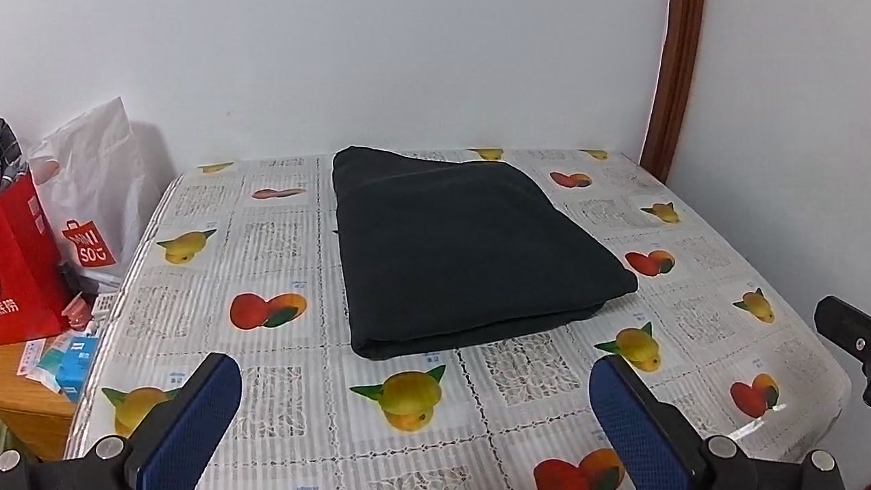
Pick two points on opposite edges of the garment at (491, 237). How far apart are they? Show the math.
True size: about 26.3 cm
Endpoints: (341, 256), (579, 227)
Size in the image = sqrt((579 - 341)^2 + (256 - 227)^2) = 240 px
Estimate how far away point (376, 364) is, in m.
0.37
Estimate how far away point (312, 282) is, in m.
0.46
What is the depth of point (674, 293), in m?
0.46
